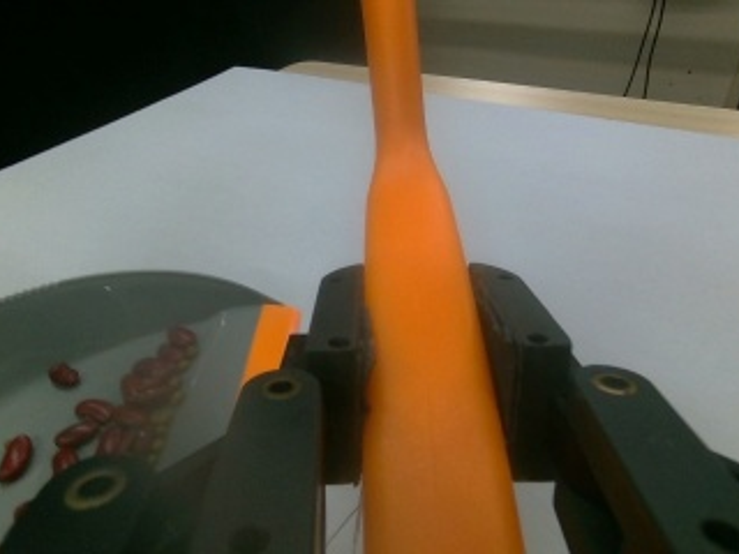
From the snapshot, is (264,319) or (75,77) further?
(75,77)

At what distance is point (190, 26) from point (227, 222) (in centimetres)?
76.6

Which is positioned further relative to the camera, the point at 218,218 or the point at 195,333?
the point at 218,218

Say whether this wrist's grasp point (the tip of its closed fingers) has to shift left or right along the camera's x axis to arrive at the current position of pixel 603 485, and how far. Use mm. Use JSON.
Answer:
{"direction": "right", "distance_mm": 18}

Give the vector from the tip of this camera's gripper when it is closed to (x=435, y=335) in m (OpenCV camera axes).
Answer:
(0.002, 0.004, -0.024)

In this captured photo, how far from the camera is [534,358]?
7.5cm

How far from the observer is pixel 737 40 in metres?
1.123

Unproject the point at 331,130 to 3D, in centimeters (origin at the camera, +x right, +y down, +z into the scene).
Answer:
(-3.0, -11.4, 39.0)

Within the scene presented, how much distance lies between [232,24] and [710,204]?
944mm

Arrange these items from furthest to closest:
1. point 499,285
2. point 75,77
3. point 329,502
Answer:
point 75,77 → point 329,502 → point 499,285

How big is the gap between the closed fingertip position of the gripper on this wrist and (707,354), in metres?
0.142

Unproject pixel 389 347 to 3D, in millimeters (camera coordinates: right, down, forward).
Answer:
(3, 12, 89)

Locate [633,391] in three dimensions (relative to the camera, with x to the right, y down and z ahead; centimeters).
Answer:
(3.6, 1.6, 6.8)

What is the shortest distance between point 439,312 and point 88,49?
884 millimetres

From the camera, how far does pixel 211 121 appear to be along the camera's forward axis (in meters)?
0.436

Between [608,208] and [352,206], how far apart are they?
142 mm

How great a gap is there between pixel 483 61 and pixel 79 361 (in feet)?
4.796

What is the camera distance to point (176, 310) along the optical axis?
23.8 cm

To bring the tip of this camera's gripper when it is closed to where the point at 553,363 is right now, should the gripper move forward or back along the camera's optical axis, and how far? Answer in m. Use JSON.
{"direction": "back", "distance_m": 0.038}

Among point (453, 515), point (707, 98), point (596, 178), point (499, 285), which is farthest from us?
point (707, 98)

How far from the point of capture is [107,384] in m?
0.210

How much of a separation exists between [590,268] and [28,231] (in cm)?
33.2

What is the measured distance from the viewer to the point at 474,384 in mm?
82

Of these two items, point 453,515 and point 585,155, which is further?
point 585,155

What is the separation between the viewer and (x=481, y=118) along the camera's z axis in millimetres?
376

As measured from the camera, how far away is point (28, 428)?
0.645 feet

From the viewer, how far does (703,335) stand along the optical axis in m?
0.195
